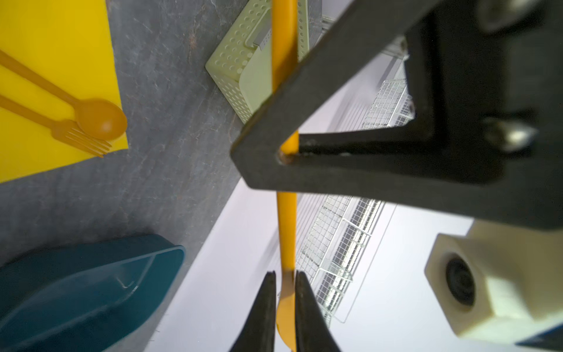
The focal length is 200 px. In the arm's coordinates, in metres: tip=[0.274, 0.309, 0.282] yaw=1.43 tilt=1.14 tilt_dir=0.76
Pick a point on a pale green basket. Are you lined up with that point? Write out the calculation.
Pale green basket: at (239, 64)
Spot straight below the gripper: (282, 282)
Offset right in the picture ~ 0.205 m, ignoring height (the point only appears left of the landing spot because of the viewpoint)
Offset up in the picture ~ -0.085 m, ignoring height (the point only appears above the landing spot because of the viewpoint)
Picture right, in the arm's axes = (cos(yaw), sin(yaw)) = (cos(1.43), sin(1.43)) = (0.140, 0.990)
Picture up, in the arm's axes = (-sin(yaw), cos(yaw)) = (-0.990, 0.140)
Move = offset right * picture right + offset up * picture up = 0.205 * (0.140, 0.990) + (-0.085) * (-0.990, 0.140) = (0.113, 0.191) m
Target = tip + move = (0.274, 0.309) + (0.113, 0.191) = (0.387, 0.500) m
Distance to move = sqrt(0.113**2 + 0.191**2) = 0.222 m
Lined up (within 0.02 m)? 0.222 >= 0.02, so no
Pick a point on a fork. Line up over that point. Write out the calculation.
Fork: at (67, 132)
Spot straight below the gripper: (282, 282)
Offset right in the picture ~ 0.000 m
Offset up in the picture ~ -0.060 m, ignoring height (the point only appears above the landing spot because of the viewpoint)
Picture right, in the arm's axes = (cos(yaw), sin(yaw)) = (cos(1.43), sin(1.43)) = (0.140, 0.990)
Picture up, in the arm's axes = (-sin(yaw), cos(yaw)) = (-0.990, 0.140)
Move = offset right * picture right + offset up * picture up = 0.000 * (0.140, 0.990) + (-0.060) * (-0.990, 0.140) = (0.059, -0.008) m
Target = tip + move = (0.274, 0.309) + (0.059, -0.008) = (0.333, 0.301) m
Distance to move = sqrt(0.059**2 + (-0.008)**2) = 0.060 m
Lined up before the move (within 0.02 m)? 0.060 >= 0.02, so no
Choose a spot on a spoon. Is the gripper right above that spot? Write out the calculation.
Spoon: at (100, 118)
Spot straight below the gripper: (282, 282)
Offset right in the picture ~ 0.030 m, ignoring height (the point only appears left of the landing spot because of the viewpoint)
Offset up in the picture ~ -0.060 m, ignoring height (the point only appears above the landing spot because of the viewpoint)
Picture right, in the arm's axes = (cos(yaw), sin(yaw)) = (cos(1.43), sin(1.43)) = (0.140, 0.990)
Picture up, in the arm's axes = (-sin(yaw), cos(yaw)) = (-0.990, 0.140)
Move = offset right * picture right + offset up * picture up = 0.030 * (0.140, 0.990) + (-0.060) * (-0.990, 0.140) = (0.064, 0.021) m
Target = tip + move = (0.274, 0.309) + (0.064, 0.021) = (0.338, 0.330) m
Distance to move = sqrt(0.064**2 + 0.021**2) = 0.067 m
Lined up (within 0.02 m)? 0.067 >= 0.02, so no
